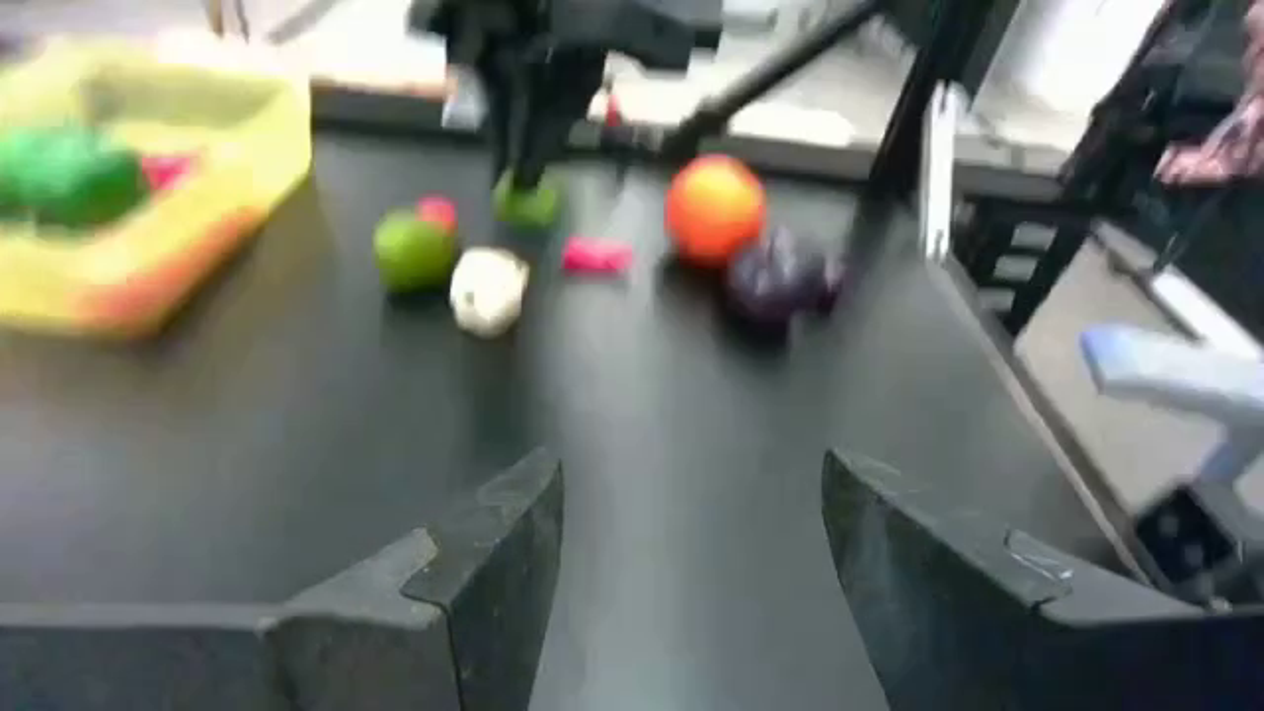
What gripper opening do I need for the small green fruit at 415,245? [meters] About 0.050 m
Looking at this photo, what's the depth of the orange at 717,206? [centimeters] About 44.9 cm
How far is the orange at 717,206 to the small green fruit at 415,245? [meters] About 0.205 m
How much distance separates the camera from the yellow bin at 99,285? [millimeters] About 330 mm
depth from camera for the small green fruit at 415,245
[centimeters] About 40.0 cm
